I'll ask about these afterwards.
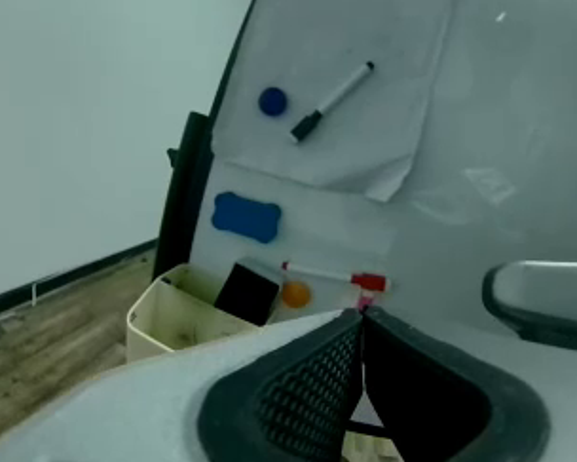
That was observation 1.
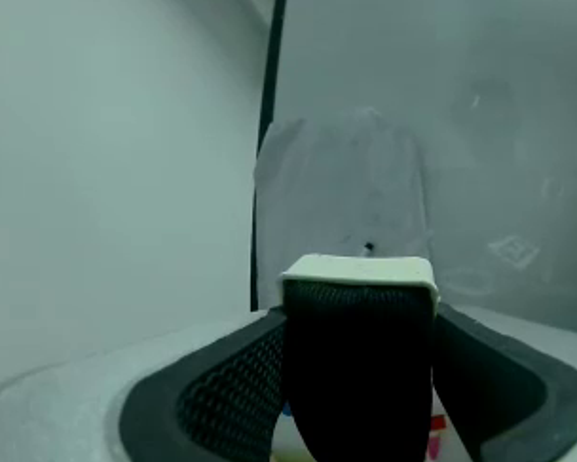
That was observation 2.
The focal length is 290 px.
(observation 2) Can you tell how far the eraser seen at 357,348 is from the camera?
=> approx. 0.092 m
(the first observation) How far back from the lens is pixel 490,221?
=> approx. 0.254 m
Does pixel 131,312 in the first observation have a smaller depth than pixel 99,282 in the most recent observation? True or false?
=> true
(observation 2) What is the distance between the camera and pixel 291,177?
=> approx. 0.357 m
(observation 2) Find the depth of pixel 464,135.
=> approx. 0.287 m
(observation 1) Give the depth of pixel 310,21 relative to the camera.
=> approx. 0.248 m
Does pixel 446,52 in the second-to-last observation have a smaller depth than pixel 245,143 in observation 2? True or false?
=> true
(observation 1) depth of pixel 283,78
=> approx. 0.270 m
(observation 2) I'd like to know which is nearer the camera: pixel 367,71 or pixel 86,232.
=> pixel 367,71
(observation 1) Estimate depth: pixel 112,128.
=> approx. 1.416 m
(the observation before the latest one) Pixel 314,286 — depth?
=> approx. 0.317 m
